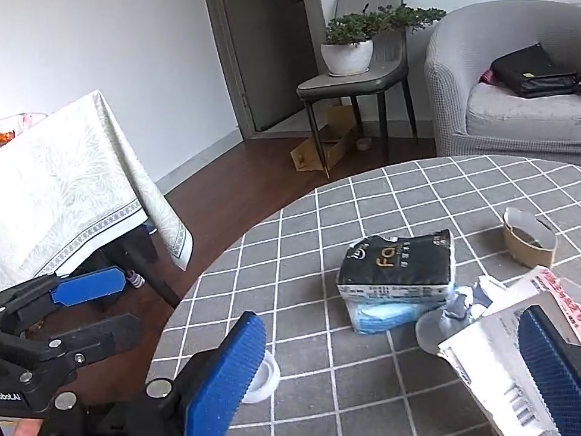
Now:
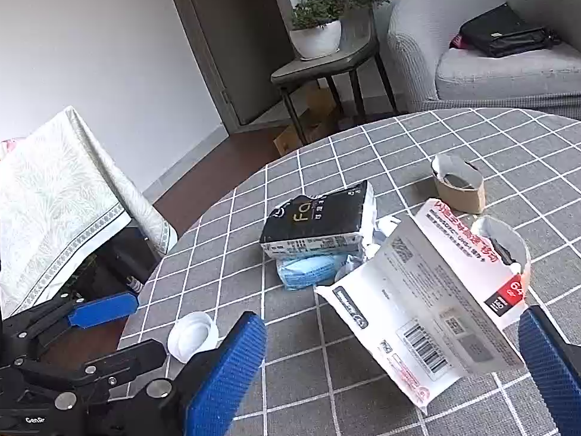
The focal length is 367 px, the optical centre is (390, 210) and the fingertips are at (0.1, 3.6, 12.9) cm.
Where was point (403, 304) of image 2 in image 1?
[505, 365]
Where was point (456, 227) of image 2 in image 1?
[558, 295]
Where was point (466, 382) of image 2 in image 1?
[549, 435]
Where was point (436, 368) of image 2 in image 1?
[525, 422]
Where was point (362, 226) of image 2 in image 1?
[451, 279]
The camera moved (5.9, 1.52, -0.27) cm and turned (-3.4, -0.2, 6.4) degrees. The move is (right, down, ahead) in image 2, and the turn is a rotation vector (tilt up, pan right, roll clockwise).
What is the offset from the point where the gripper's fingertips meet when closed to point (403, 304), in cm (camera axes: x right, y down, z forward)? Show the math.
Match in image 1: (505, 365)
Lens distortion: too large to triangulate
Depth by eye ≈ 17.0 cm
Right of the camera = (x − centre x) × depth / focal length = (403 − 390) × 17.0 / 367 = 0.6 cm
Down from the camera = (y − centre y) × depth / focal length = (304 − 210) × 17.0 / 367 = 4.4 cm
Offset = (right, down, depth) − fingertips = (0.6, 4.4, 17.0) − (0.1, 3.6, 12.9) = (0.5, 0.8, 4.1) cm
Would the fingertips close on that exact spot? no
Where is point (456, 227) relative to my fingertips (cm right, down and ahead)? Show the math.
Match in image 1: (558, 295)
Lens distortion: too large to triangulate
Depth by eye ≈ 17.6 cm
Right of the camera = (x − centre x) × depth / focal length = (456 − 390) × 17.6 / 367 = 3.2 cm
Down from the camera = (y − centre y) × depth / focal length = (227 − 210) × 17.6 / 367 = 0.8 cm
Offset = (right, down, depth) − fingertips = (3.2, 0.8, 17.6) − (0.1, 3.6, 12.9) = (3.1, -2.8, 4.7) cm
Would the fingertips close on that exact spot? no
